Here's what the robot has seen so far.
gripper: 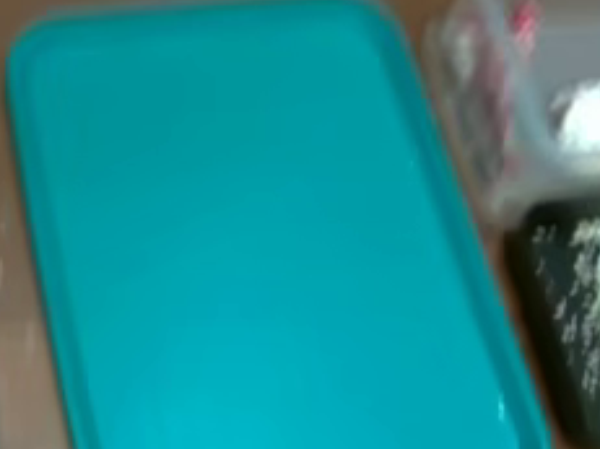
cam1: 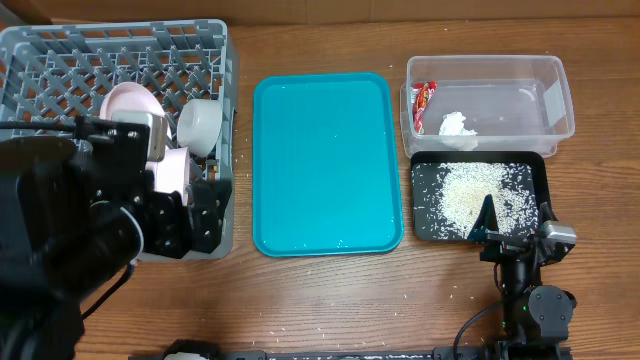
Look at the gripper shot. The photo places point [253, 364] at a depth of 54.9 cm.
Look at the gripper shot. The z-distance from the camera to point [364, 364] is 56.9 cm.
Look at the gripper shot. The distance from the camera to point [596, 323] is 62.7 cm.
